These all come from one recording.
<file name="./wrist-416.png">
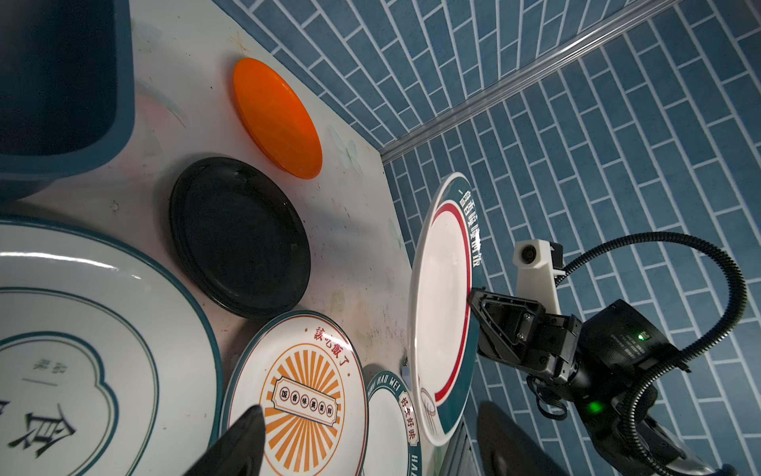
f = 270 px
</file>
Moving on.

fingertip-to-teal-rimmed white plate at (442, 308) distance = 0.133 meters
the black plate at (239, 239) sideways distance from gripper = 0.124 meters left
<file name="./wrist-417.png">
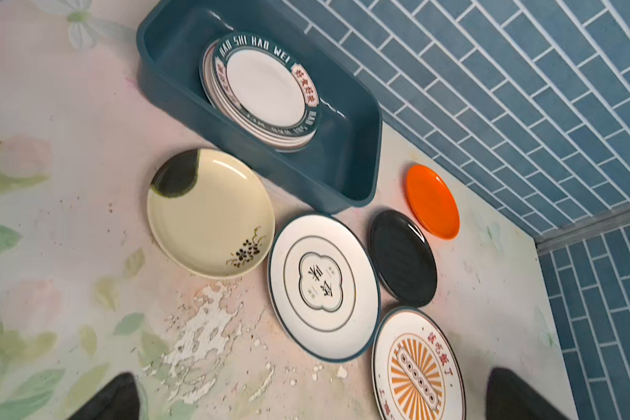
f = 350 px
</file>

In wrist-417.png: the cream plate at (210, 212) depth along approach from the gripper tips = 0.301 meters
